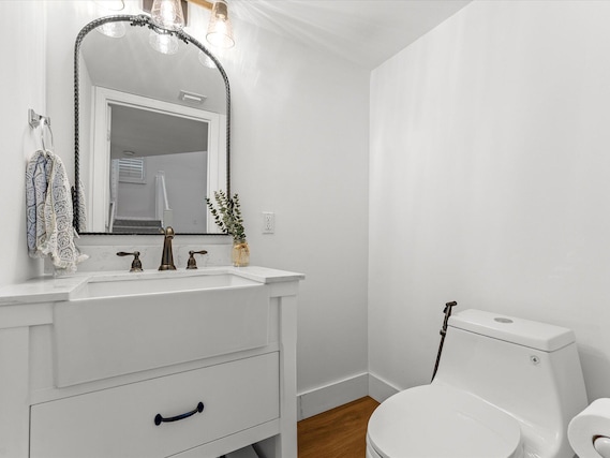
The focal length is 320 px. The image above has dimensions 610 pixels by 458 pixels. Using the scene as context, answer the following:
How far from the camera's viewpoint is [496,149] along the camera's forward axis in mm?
1433

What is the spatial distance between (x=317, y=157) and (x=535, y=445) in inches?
61.6

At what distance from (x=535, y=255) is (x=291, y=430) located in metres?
1.19

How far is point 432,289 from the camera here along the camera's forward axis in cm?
171

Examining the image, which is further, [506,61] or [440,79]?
[440,79]

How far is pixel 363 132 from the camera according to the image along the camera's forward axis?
210 centimetres

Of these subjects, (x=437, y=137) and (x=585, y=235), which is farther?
(x=437, y=137)

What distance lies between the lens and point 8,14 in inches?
35.2

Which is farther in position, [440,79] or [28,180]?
[440,79]

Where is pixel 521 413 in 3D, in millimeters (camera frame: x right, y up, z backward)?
(727, -619, -1068)

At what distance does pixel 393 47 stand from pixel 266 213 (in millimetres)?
1261

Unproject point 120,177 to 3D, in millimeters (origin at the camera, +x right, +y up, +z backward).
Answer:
(-806, 225, -1367)

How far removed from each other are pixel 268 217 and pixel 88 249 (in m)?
0.83

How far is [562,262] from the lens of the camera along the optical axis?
1.23 m

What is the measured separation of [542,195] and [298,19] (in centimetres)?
144

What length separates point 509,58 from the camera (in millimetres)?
1396

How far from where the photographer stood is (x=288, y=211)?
179 cm

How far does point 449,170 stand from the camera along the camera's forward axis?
5.36 feet

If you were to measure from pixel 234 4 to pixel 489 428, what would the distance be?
2021 millimetres

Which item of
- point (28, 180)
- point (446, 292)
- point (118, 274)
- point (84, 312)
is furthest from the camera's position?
point (446, 292)

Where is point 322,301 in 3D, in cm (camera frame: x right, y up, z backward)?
(10, -44, -189)

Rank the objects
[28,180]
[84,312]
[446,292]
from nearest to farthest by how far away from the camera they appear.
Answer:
1. [84,312]
2. [28,180]
3. [446,292]

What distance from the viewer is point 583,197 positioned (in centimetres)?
117
